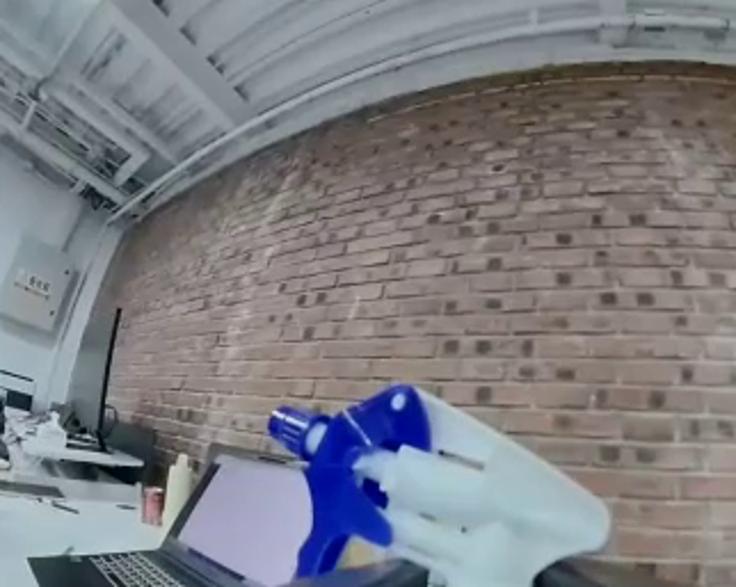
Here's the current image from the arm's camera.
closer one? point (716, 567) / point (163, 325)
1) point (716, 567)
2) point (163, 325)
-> 1
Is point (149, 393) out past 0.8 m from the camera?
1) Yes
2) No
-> 1
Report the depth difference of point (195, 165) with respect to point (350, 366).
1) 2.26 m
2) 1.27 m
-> 2
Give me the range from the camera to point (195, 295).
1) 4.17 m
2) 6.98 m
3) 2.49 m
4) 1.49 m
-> 4
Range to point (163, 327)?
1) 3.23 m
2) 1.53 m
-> 2
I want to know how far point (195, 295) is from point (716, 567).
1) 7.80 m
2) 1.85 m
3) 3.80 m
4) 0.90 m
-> 2
